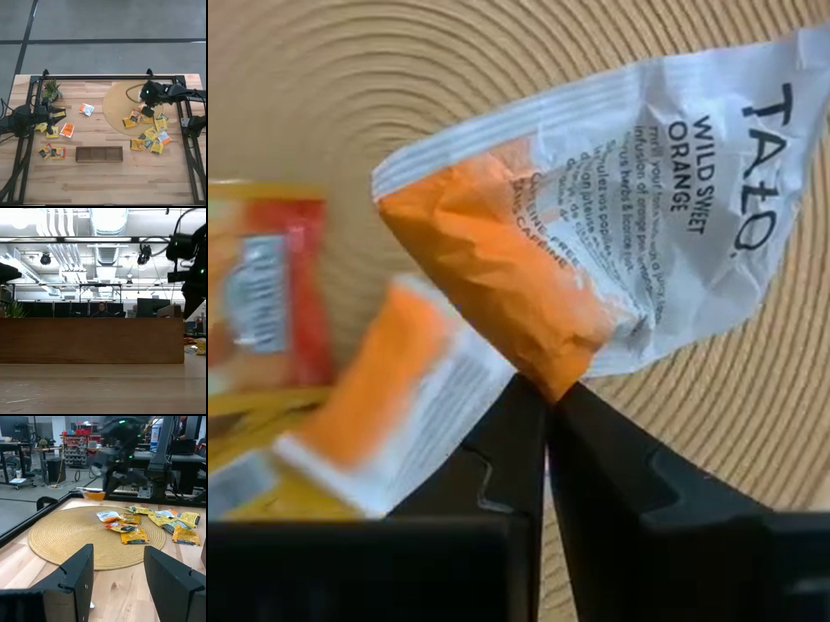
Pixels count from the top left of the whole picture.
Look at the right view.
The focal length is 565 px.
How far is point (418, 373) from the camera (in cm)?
17.0
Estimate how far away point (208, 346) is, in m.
0.154
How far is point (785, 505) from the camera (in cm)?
20.5
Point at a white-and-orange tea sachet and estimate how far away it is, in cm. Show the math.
Pixel: (642, 206)
Edge pixels: (592, 77), (690, 343)
Size in the image = √((690 - 592)² + (343 - 77)²) = 283 px
Physical size ≈ 4.9 cm
Depth = focal length · physical size / size in the image = 565 · 4.9 / 283 = 9.8 cm
